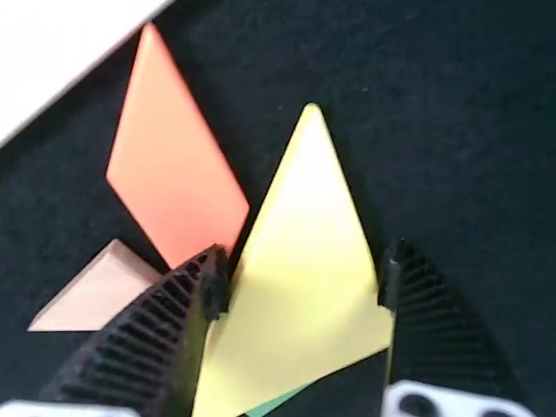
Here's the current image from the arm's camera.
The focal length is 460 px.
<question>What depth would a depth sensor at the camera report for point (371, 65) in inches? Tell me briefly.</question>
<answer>I'd say 4.3 inches.</answer>
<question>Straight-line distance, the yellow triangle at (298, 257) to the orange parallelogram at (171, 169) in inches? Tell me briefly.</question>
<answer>It's about 1.6 inches.</answer>
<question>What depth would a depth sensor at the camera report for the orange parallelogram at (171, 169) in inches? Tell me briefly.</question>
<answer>Approximately 4.4 inches.</answer>
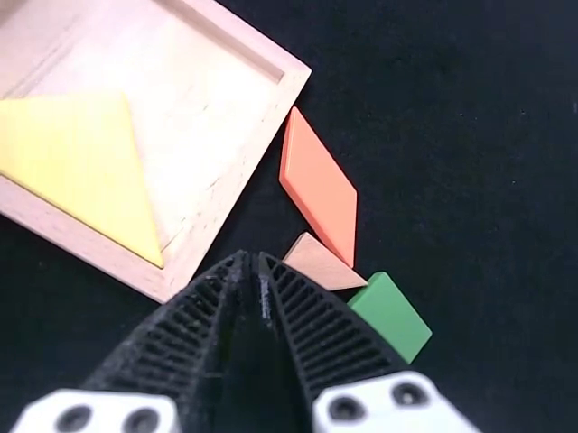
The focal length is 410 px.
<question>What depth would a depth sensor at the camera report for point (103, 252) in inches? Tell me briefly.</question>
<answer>I'd say 5.6 inches.</answer>
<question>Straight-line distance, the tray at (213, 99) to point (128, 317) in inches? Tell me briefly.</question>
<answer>It's about 3.7 inches.</answer>
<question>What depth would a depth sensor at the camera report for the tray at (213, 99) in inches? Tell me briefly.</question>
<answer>Approximately 7.0 inches.</answer>
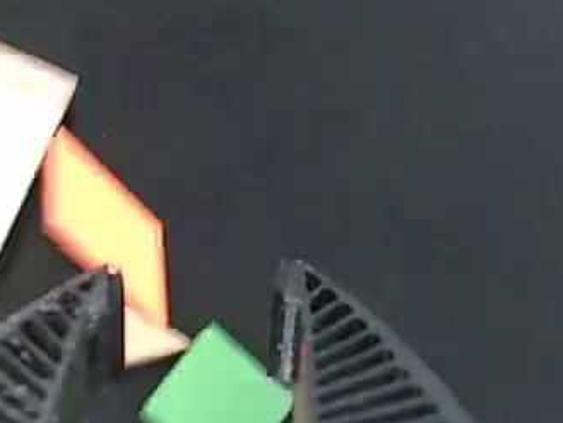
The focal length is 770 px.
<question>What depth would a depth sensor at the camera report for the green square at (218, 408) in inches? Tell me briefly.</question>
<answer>I'd say 9.4 inches.</answer>
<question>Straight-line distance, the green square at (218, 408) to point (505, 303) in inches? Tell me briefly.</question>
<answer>It's about 4.7 inches.</answer>
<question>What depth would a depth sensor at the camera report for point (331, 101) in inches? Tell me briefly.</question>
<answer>Approximately 11.9 inches.</answer>
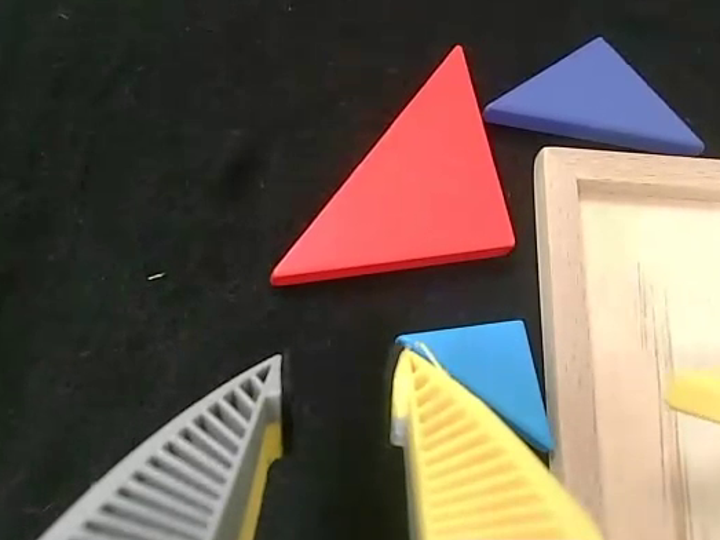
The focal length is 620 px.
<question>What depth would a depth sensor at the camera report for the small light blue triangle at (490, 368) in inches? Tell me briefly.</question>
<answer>I'd say 6.3 inches.</answer>
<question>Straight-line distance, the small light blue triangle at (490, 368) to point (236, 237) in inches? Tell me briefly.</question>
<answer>It's about 3.0 inches.</answer>
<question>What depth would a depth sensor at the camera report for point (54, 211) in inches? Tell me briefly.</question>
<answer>Approximately 6.7 inches.</answer>
